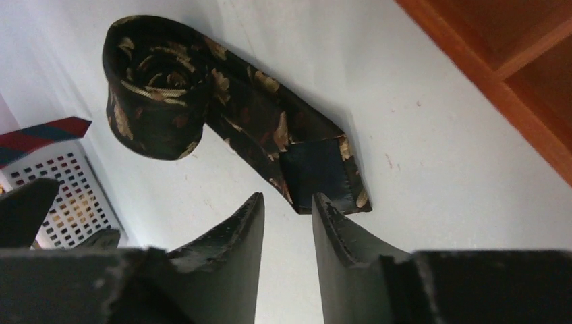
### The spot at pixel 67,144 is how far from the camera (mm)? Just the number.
419

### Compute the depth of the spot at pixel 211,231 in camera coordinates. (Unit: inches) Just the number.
3.7

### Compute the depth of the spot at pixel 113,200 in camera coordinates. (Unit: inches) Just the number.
18.0

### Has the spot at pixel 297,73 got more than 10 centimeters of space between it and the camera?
yes

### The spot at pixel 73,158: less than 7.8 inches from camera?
no

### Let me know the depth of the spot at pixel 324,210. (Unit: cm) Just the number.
11.3

